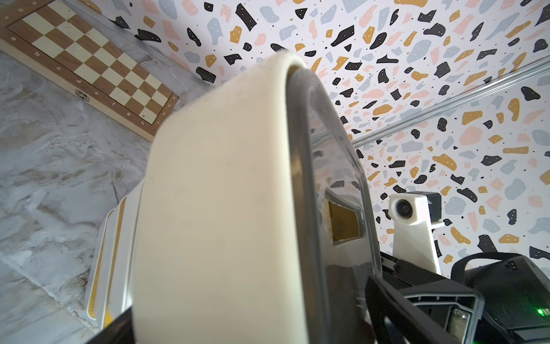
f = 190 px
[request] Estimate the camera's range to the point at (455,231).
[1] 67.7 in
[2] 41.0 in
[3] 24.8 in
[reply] [3] 24.8 in
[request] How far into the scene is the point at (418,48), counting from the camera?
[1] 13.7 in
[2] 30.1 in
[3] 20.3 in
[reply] [3] 20.3 in
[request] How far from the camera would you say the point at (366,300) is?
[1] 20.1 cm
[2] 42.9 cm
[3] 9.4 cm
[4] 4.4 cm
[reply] [3] 9.4 cm
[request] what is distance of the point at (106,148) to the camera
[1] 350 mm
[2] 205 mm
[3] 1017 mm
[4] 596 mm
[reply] [1] 350 mm
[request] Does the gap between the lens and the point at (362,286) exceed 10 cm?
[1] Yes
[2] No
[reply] [1] Yes
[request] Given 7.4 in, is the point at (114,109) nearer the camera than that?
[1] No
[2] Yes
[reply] [1] No
